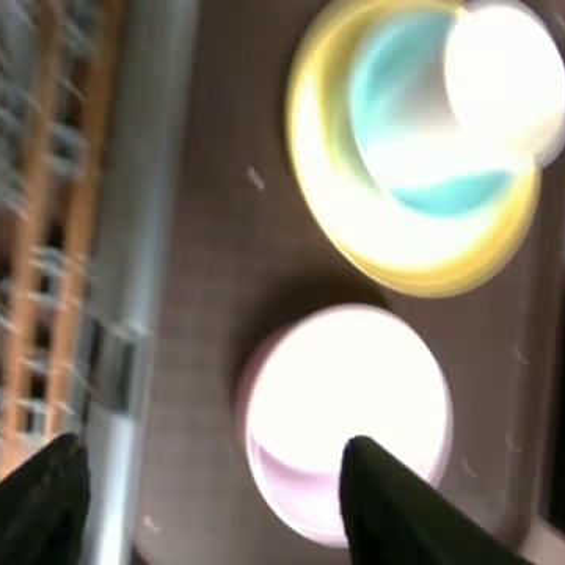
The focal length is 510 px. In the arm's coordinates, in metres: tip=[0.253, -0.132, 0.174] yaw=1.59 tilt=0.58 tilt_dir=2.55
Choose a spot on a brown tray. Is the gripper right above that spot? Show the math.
Brown tray: pixel (258, 272)
Spot straight below the gripper: (107, 374)
Gap right in the image ≈ 0.098 m
Gap up in the image ≈ 0.042 m
Image right, in the arm's axes = (cos(yaw), sin(yaw)) = (cos(1.59), sin(1.59)) = (-0.019, 1.000)
Image up, in the arm's axes = (-sin(yaw), cos(yaw)) = (-1.000, -0.019)
Move = gap right × image right + gap up × image up = 0.098 × (-0.019, 1.000) + 0.042 × (-1.000, -0.019) = (-0.044, 0.097) m
Target = tip + move = (0.253, -0.132) + (-0.044, 0.097) = (0.209, -0.035) m
Length of the move = √((-0.044)² + 0.097²) = 0.107 m
Lined up (within 0.02 m)? 0.107 ≥ 0.02, so no
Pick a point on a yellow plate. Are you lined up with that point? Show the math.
Yellow plate: pixel (432, 256)
Spot straight below the gripper: (107, 374)
Gap right in the image ≈ 0.216 m
Gap up in the image ≈ 0.055 m
Image right, in the arm's axes = (cos(yaw), sin(yaw)) = (cos(1.59), sin(1.59)) = (-0.019, 1.000)
Image up, in the arm's axes = (-sin(yaw), cos(yaw)) = (-1.000, -0.019)
Move = gap right × image right + gap up × image up = 0.216 × (-0.019, 1.000) + 0.055 × (-1.000, -0.019) = (-0.059, 0.215) m
Target = tip + move = (0.253, -0.132) + (-0.059, 0.215) = (0.194, 0.083) m
Length of the move = √((-0.059)² + 0.215²) = 0.223 m
Lined up (within 0.02 m)? 0.223 ≥ 0.02, so no
